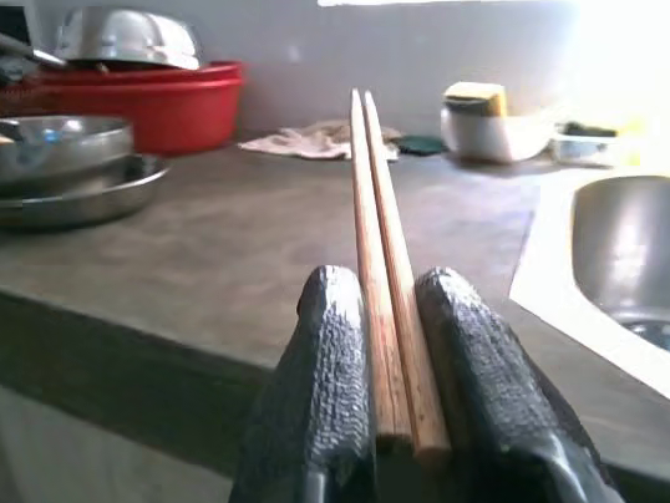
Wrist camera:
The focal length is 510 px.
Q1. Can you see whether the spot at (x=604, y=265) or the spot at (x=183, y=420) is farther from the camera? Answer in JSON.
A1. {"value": "spot at (x=604, y=265)"}

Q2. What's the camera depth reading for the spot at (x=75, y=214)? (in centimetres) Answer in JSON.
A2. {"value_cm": 38.2}

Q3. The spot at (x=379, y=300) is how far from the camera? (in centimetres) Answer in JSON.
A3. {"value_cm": 9.4}

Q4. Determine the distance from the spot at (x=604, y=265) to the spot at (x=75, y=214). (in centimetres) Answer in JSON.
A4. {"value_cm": 53.3}

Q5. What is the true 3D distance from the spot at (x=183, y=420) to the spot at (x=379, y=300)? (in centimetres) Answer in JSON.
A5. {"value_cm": 19.8}

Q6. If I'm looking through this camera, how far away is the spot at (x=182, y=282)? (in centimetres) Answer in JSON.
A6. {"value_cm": 30.0}

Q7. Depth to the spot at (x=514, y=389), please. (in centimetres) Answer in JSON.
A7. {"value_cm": 6.2}

